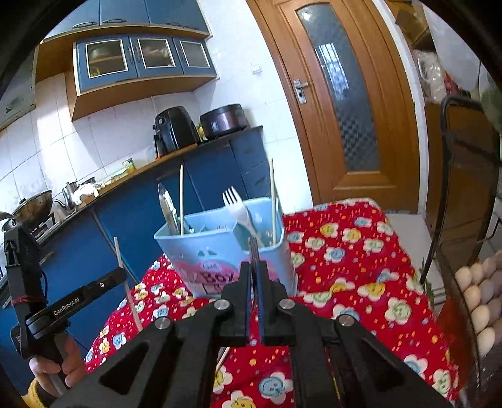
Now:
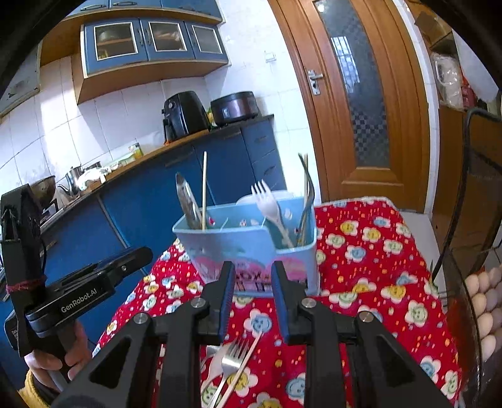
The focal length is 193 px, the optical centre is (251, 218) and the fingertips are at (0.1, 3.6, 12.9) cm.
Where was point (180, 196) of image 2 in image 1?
[162, 206]
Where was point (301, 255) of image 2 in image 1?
[268, 255]
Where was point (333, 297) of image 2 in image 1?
[307, 297]
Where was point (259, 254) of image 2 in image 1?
[230, 256]
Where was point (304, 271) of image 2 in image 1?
[274, 271]
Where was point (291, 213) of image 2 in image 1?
[261, 216]
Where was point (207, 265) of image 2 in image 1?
[186, 269]
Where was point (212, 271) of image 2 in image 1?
[191, 275]
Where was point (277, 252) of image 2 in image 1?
[244, 253]
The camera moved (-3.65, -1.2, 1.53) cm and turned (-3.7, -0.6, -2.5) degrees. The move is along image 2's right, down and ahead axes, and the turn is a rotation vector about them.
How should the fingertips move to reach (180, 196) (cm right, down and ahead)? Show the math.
In image 1: (162, 206)
Lens distortion: too large to triangulate
Estimated depth ≈ 28.8 cm
Right of the camera ≈ -11.3 cm
Down from the camera ≈ -3.3 cm
Offset = (right, down, depth) - fingertips = (-11.3, -3.3, 28.8) - (0.1, 3.6, 12.9) = (-11.4, -6.9, 15.9) cm
If I closed now, would that point be between the fingertips? no
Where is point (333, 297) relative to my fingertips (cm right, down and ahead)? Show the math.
In image 1: (307, 297)
Lens distortion: too large to triangulate
Estimated depth ≈ 22.8 cm
Right of the camera ≈ 11.0 cm
Down from the camera ≈ 10.8 cm
Offset = (right, down, depth) - fingertips = (11.0, 10.8, 22.8) - (0.1, 3.6, 12.9) = (10.9, 7.2, 9.9) cm
If I closed now, would that point be between the fingertips? no
